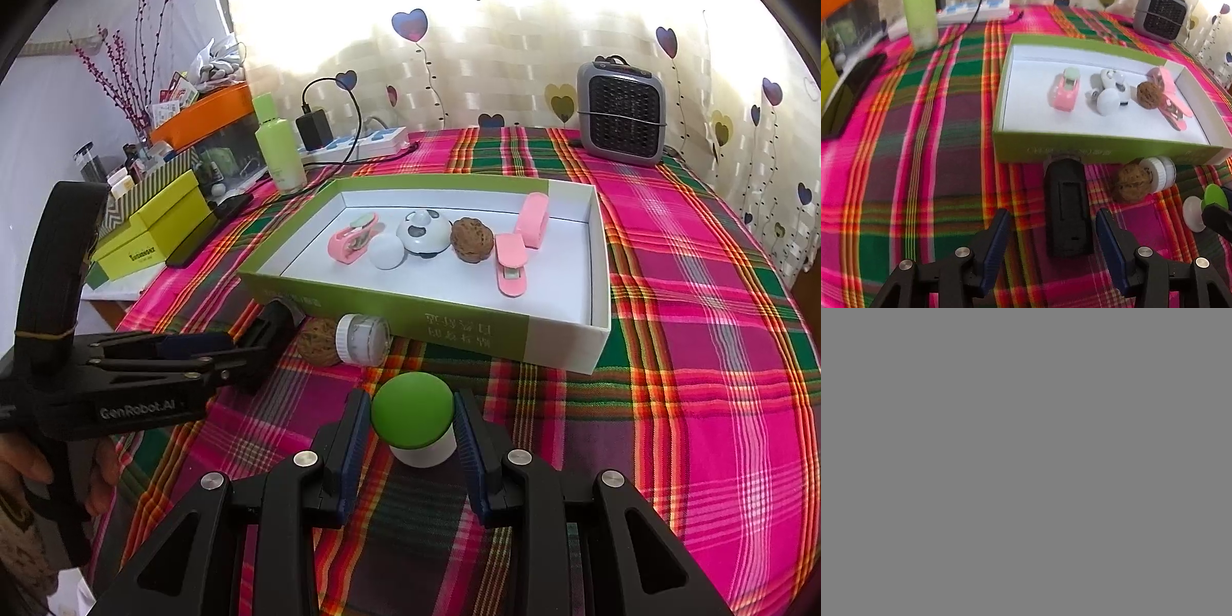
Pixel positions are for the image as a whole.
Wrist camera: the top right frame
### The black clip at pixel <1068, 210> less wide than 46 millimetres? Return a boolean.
true

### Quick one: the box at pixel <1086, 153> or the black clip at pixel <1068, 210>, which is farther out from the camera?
the box

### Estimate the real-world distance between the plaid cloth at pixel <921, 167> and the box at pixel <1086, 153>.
125 millimetres

